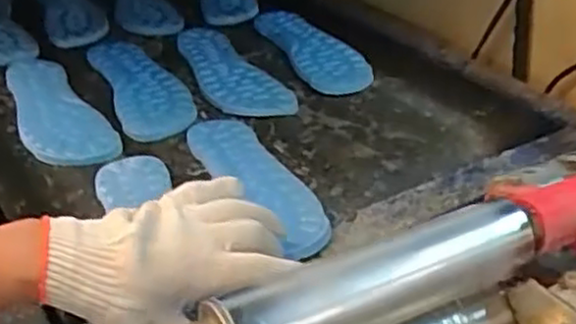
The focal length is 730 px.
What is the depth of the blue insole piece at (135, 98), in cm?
80.7
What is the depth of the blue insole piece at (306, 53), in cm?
88.8
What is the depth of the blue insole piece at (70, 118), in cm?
76.4
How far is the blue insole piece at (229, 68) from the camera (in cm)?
84.1
